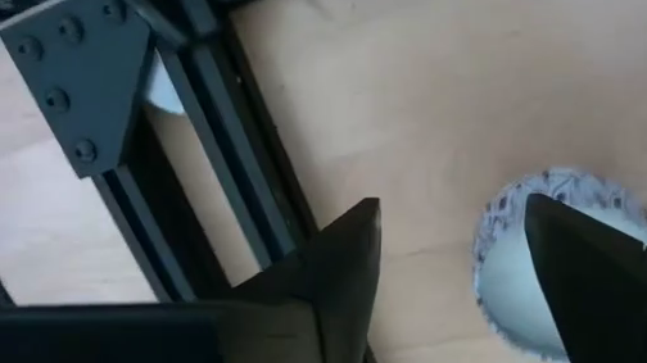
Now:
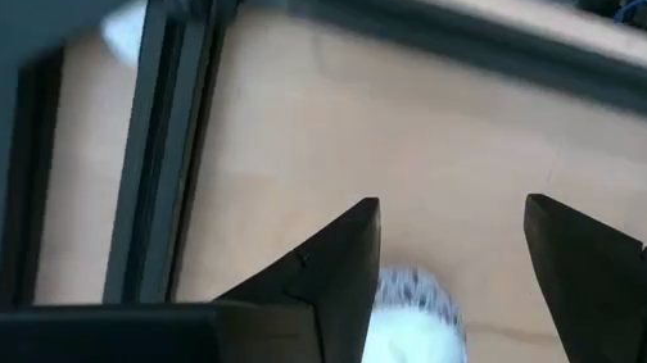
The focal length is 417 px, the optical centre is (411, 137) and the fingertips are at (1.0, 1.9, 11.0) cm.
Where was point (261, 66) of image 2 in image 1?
[287, 52]
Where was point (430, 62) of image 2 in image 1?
out of view
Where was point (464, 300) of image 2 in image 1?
[631, 177]
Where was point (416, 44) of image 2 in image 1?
out of view
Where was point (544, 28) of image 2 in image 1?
out of view
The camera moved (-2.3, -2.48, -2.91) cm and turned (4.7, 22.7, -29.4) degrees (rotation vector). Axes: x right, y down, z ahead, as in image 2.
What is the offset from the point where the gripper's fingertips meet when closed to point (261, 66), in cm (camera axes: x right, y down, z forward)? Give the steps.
Match in image 1: (287, 52)
Lens distortion: small
Without the rotation = (287, 52) rotated by (-4.7, -22.7, 29.4) degrees = (151, -32)
Shift in x = 151 - 261 = -110 px
Pixels from centre = 151 - 411 = -260 px
Depth = (focal length × move right - pixels from centre × move ahead) / shift = (417 × (-2.3) - (-260) × (-2.91)) / (-110) = (-959.1 - 756.6) / (-110) = -1715.7 / (-110) = 15.6 cm
Right of the camera = (x - centre x) × depth / focal length = (261 - 411) × 15.6 / 417 = -5.6 cm
Down from the camera = (y - centre y) × depth / focal length = (66 - 137) × 15.6 / 417 = -2.7 cm
From the fingertips = (right, down, depth) - fingertips = (-5.6, -2.7, 15.6) - (1.0, 1.9, 11.0) = (-6.6, -4.6, 4.6) cm
Between the fingers? no
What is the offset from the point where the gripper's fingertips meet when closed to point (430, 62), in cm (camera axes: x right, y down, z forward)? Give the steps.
Match in image 1: out of view, so can't triangulate
Depth ≈ 16.1 cm
Right of the camera = (x - centre x) × depth / focal length = (430 - 411) × 16.1 / 417 = 0.7 cm
Down from the camera = (y - centre y) × depth / focal length = (62 - 137) × 16.1 / 417 = -2.9 cm
From the fingertips = (right, down, depth) - fingertips = (0.7, -2.9, 16.1) - (1.0, 1.9, 11.0) = (-0.3, -4.8, 5.1) cm
Between the fingers? no
